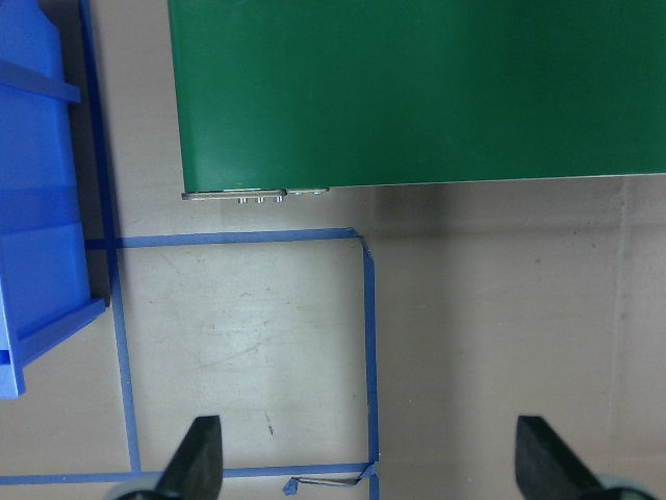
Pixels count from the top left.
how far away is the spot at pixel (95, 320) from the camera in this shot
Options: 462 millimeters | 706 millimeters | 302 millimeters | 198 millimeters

462 millimeters

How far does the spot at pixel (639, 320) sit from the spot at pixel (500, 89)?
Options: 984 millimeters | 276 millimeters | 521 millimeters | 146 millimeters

276 millimeters

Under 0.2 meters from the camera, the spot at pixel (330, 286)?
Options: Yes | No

No

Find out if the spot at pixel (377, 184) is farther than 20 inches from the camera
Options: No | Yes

No

